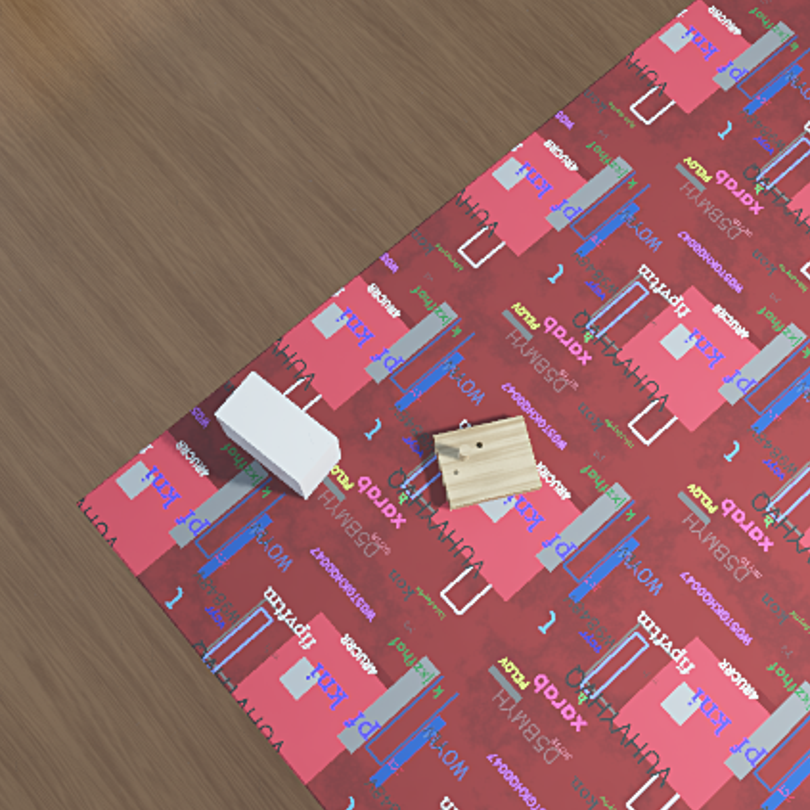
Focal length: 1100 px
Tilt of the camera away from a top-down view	16°
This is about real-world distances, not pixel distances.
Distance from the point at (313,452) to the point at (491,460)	15 cm
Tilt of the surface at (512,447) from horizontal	0°
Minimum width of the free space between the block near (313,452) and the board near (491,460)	8 cm
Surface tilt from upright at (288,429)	90°
